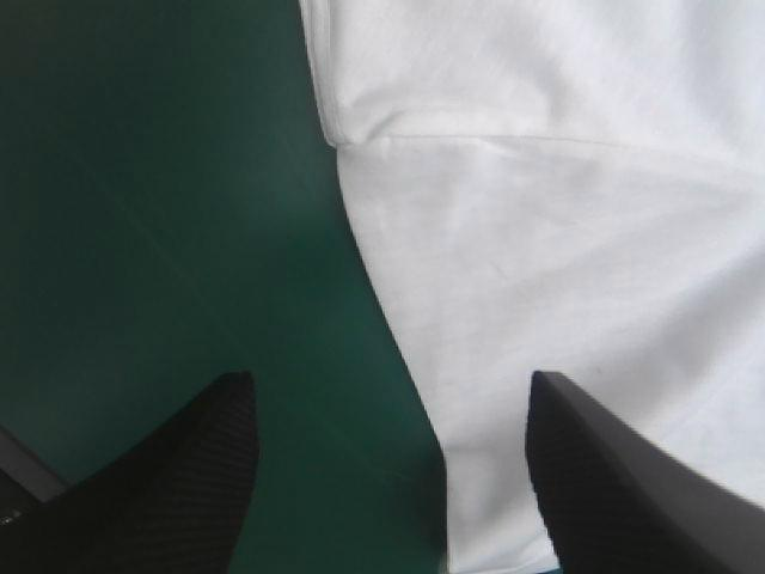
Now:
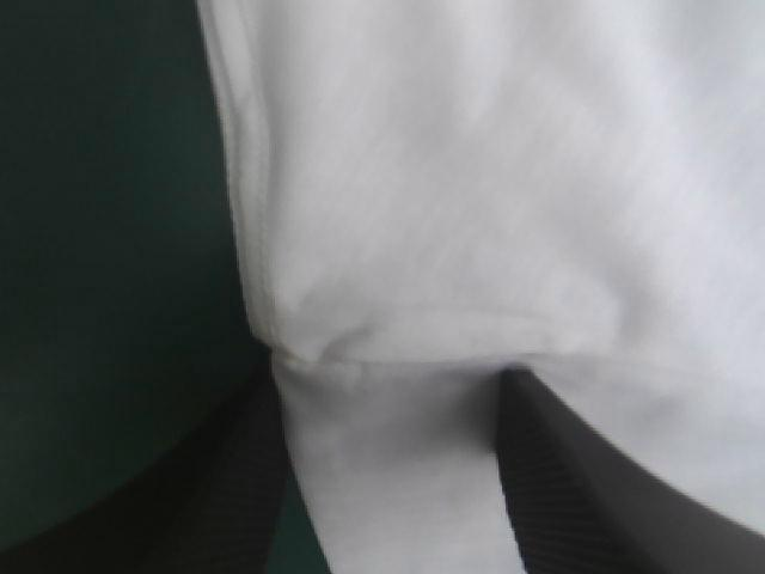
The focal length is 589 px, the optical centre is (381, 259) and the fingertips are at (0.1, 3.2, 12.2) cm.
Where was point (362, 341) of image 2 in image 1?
[390, 123]
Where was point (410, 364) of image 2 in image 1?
[420, 136]
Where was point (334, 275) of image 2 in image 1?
[371, 88]
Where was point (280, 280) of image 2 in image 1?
[340, 91]
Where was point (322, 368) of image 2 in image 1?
[367, 143]
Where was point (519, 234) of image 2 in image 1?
[480, 56]
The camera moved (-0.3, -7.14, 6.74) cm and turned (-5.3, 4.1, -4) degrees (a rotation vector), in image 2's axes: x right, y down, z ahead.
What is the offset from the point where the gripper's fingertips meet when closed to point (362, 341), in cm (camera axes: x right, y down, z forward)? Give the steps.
Match in image 1: (390, 123)
Lens distortion: small
With the camera's turn undone = (390, 123) rotated by (5.3, -4.1, 4) degrees = (359, 64)
Disparity in y = 64 - 341 = -277 px
Pixels from centre = 64 - 259 = -195 px
Depth = (focal length · move down - pixels from centre · move ahead) / disparity = (589 · (-7.14) - (-195) · 6.74) / (-277) = (-4205.46 - (-1314.3)) / (-277) = -2891.16 / (-277) = 10.4 cm
Right of the camera = (x - centre x) · depth / focal length = (362 - 381) · 10.4 / 589 = -0.3 cm
Down from the camera = (y - centre y) · depth / focal length = (341 - 259) · 10.4 / 589 = 1.4 cm
Offset = (right, down, depth) - fingertips = (-0.3, 1.4, 10.4) - (0.1, 3.2, 12.2) = (-0.4, -1.8, -1.8) cm
Is that point where the fingertips would close? no
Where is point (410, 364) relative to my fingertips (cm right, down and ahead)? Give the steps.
Match in image 1: (420, 136)
Lens distortion: small
With the camera's turn undone = (420, 136) rotated by (5.3, -4.1, 4) degrees = (389, 80)
Disparity in y = 80 - 364 = -284 px
Pixels from centre = 80 - 259 = -179 px
Depth = (focal length · move down - pixels from centre · move ahead) / disparity = (589 · (-7.14) - (-179) · 6.74) / (-284) = (-4205.46 - (-1206.46)) / (-284) = -2999 / (-284) = 10.6 cm
Right of the camera = (x - centre x) · depth / focal length = (410 - 381) · 10.6 / 589 = 0.5 cm
Down from the camera = (y - centre y) · depth / focal length = (364 - 259) · 10.6 / 589 = 1.9 cm
Offset = (right, down, depth) - fingertips = (0.5, 1.9, 10.6) - (0.1, 3.2, 12.2) = (0.4, -1.3, -1.6) cm
Is that point where the fingertips would close? no
